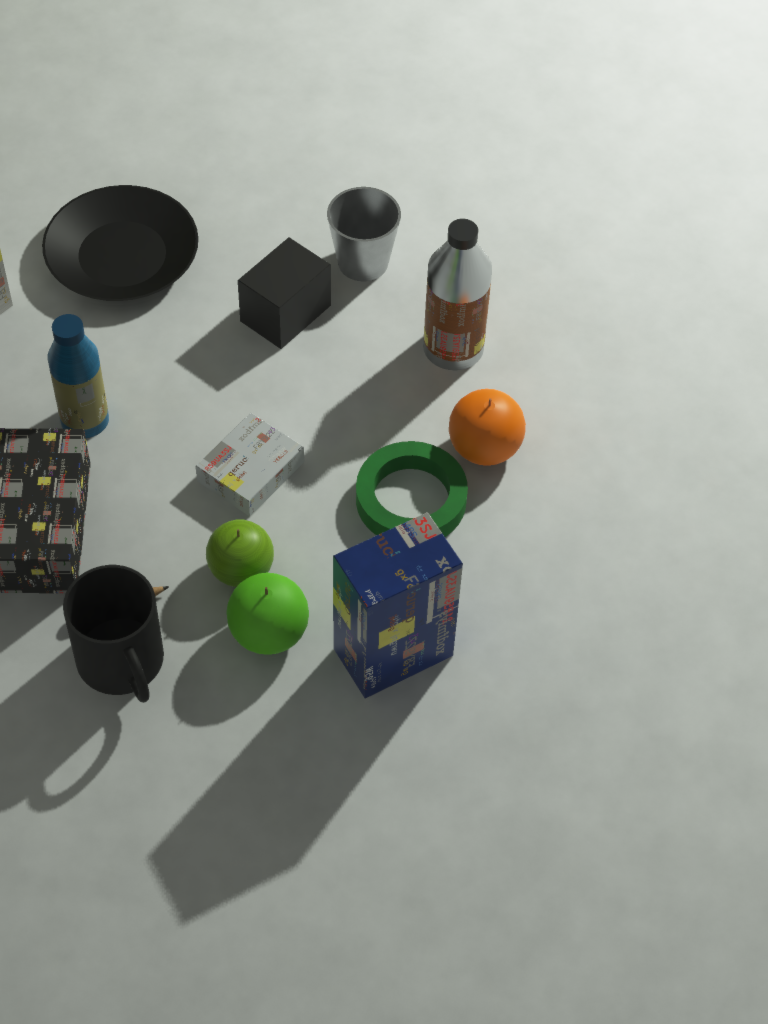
**Question:** Please compare the mug at (114, 616) and the plate at (120, 243) and say which is nearer to the camera.
**Answer:** The mug

**Question:** Quick one: the box at (284, 292) or the spot at (643, 848), which is farther out from the camera?
**Answer:** The box at (284, 292)

**Question:** Is the separation between the spot at (230, 524) and the camera under 3.9 meters? Return a boolean.
**Answer:** True

**Question:** The spot at (539, 283) and the spot at (255, 555): which one is nearer to the camera?
**Answer:** The spot at (255, 555)

**Question:** Range to the spot at (250, 426)?
**Answer:** 1.86 meters

**Question:** Find the distance between the spot at (320, 557) and the camera.
**Answer:** 1.81 meters

**Question:** How far does the box at (284, 292) sit from the mug at (114, 616)?
**Answer:** 0.39 meters

**Question:** Tell me the distance from the viewpoint to the spot at (144, 837).
**Answer:** 1.64 meters

